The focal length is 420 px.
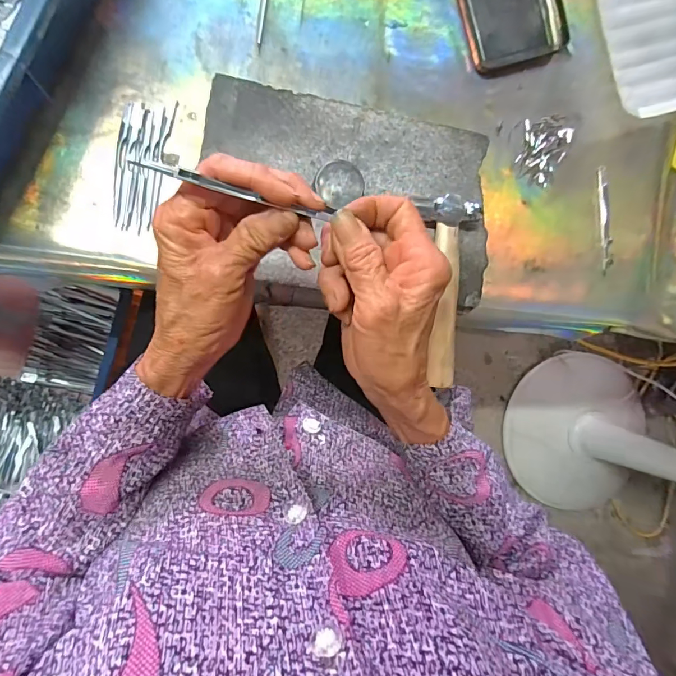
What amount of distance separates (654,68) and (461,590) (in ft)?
1.784

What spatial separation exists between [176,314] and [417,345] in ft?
0.421

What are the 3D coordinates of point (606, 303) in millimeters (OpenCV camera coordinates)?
(281, -38, 461)

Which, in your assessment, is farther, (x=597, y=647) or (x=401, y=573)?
(x=597, y=647)

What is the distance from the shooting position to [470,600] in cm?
22.0

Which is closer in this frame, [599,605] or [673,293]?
[599,605]

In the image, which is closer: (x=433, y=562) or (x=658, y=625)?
(x=433, y=562)

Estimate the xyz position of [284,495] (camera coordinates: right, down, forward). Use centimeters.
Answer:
(-3.4, 9.8, 26.4)

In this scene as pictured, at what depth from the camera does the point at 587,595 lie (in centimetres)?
28.6

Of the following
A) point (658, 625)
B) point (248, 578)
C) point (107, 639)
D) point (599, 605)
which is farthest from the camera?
point (658, 625)

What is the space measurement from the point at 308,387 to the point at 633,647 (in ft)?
0.947

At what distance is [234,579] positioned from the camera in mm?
200

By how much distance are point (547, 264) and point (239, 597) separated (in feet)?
1.349

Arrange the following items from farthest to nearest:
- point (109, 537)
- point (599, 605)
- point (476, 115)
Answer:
point (476, 115), point (599, 605), point (109, 537)

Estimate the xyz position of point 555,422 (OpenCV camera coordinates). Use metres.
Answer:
(0.520, 0.202, 1.056)

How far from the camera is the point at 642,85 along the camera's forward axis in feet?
1.476

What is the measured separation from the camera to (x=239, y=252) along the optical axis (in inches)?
8.43

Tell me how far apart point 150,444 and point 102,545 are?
6.7cm

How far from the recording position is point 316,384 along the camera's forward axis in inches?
16.63

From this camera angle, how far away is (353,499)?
271 mm

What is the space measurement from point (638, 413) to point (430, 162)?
1.083 meters

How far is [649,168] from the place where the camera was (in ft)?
1.551

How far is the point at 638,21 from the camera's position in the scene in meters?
0.450
